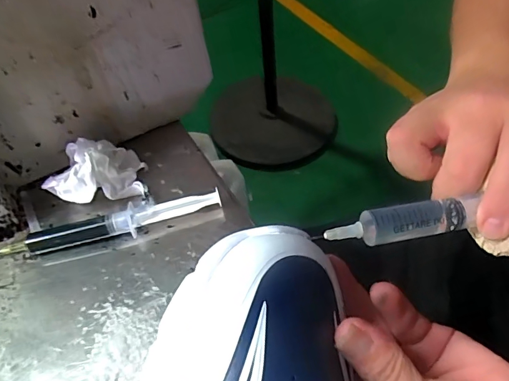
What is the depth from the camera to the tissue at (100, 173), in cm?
34.2
